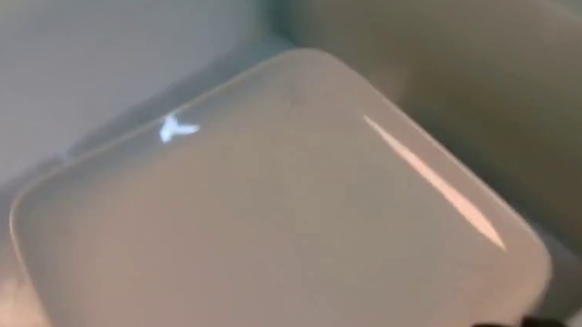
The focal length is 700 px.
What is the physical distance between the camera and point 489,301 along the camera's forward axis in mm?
346

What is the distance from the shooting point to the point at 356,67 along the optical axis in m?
0.507

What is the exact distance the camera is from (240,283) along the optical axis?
37.7cm

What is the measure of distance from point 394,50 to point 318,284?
0.170 m

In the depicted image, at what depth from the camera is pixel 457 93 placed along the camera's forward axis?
43.3cm

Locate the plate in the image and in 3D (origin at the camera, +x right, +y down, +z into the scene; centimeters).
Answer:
(262, 254), at (-1.6, 5.0, 38.7)

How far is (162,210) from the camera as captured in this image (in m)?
0.412

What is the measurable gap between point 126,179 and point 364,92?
155 mm

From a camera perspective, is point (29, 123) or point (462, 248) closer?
point (462, 248)

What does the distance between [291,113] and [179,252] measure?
4.57 inches

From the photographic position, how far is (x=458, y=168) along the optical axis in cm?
39.0

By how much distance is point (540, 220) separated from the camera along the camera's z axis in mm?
421

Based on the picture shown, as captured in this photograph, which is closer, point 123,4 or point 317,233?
point 317,233

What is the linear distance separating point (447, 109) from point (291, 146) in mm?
101

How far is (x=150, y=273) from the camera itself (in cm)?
38.6

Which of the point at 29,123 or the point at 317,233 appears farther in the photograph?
the point at 29,123

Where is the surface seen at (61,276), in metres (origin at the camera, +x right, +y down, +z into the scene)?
(-0.128, 0.063, 0.386)

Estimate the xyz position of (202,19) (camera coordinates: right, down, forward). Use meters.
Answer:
(-0.065, -0.105, 0.519)
